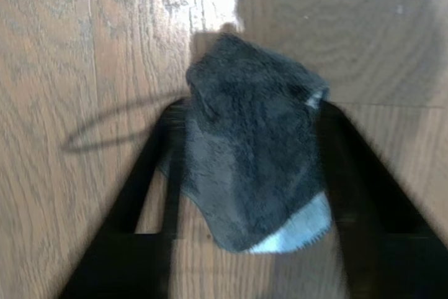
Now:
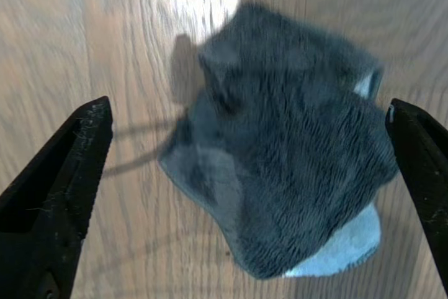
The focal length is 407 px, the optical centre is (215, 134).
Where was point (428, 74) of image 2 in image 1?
[366, 91]
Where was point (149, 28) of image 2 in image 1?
[147, 51]
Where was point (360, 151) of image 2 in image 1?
[311, 152]
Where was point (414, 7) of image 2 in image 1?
[354, 40]
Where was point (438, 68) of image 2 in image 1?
[374, 87]
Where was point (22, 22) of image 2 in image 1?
[42, 44]
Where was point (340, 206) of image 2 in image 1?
[296, 195]
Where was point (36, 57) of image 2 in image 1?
[53, 73]
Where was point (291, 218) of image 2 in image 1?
[257, 203]
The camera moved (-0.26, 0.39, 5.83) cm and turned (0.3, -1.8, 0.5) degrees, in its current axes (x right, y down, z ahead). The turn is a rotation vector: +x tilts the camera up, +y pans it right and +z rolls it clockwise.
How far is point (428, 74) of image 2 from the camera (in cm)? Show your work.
Same point in image 1: (366, 91)
Lens distortion: small
With the camera's turn undone = (366, 91) rotated by (-0.3, 1.8, -0.5) degrees = (380, 91)
Parallax in x = 380 - 428 = -48 px
Pixels from centre = 380 - 215 = 165 px
Depth = (focal length × move right - pixels from centre × move ahead) / parallax = (407 × (-0.26) - 165 × 5.83) / (-48) = (-105.82 - 961.95) / (-48) = -1067.77 / (-48) = 22.2 cm
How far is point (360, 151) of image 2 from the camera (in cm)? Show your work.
Same point in image 1: (311, 152)
Lens distortion: small
With the camera's turn undone = (311, 152) rotated by (-0.3, 1.8, -0.5) degrees = (325, 153)
Parallax in x = 325 - 360 = -35 px
Pixels from centre = 325 - 215 = 110 px
Depth = (focal length × move right - pixels from centre × move ahead) / parallax = (407 × (-0.26) - 110 × 5.83) / (-35) = (-105.82 - 641.3) / (-35) = -747.12 / (-35) = 21.3 cm
